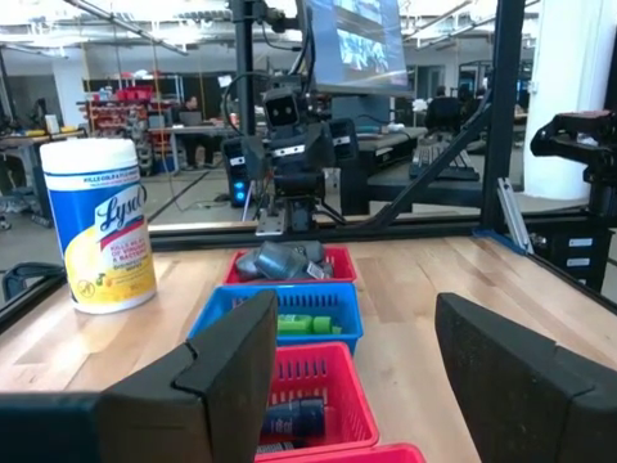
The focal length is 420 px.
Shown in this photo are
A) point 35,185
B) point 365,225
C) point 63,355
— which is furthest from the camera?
point 35,185

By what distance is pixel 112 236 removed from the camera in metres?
0.46

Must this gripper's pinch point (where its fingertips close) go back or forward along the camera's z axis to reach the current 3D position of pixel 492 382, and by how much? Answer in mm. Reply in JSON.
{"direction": "back", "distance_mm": 32}

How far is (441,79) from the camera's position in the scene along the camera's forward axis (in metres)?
3.60

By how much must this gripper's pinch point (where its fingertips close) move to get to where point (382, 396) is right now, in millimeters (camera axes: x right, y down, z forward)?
(43, 104, 201)

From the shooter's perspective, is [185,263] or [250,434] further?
[185,263]

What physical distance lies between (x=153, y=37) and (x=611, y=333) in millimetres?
4267

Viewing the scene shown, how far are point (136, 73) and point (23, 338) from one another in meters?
4.08

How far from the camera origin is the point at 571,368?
0.07 m

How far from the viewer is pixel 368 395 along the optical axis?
313 millimetres

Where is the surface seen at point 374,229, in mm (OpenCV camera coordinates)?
(102, -3, 637)

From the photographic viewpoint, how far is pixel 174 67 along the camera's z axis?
13.202ft

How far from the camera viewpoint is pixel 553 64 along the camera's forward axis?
90.87 inches

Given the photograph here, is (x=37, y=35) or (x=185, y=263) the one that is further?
(x=37, y=35)

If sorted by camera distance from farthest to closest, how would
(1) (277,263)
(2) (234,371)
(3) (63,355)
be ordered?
(1) (277,263), (3) (63,355), (2) (234,371)

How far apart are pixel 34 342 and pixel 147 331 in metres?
0.10

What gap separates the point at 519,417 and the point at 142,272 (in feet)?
1.48

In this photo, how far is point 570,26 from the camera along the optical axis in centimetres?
222.0

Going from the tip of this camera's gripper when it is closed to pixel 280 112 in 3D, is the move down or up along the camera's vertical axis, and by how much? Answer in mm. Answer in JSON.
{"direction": "up", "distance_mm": 182}

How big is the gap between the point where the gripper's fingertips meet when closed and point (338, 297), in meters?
0.29

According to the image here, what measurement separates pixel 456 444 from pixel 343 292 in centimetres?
16.1

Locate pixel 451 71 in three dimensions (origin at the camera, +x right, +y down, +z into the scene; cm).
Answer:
(124.1, -138.5, 356.7)

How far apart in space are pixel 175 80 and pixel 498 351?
4.25 meters

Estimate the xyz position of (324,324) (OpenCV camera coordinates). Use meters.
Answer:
(0.014, 0.083, 0.369)

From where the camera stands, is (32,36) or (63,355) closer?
(63,355)

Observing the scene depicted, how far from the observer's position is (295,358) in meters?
0.31

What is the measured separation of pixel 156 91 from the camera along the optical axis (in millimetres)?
3884
